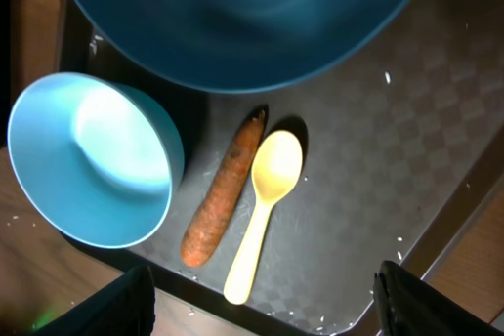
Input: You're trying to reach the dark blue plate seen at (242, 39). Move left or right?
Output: Left
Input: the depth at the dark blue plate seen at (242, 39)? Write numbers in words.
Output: Eight inches
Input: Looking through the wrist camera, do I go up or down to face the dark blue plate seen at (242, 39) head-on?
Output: Up
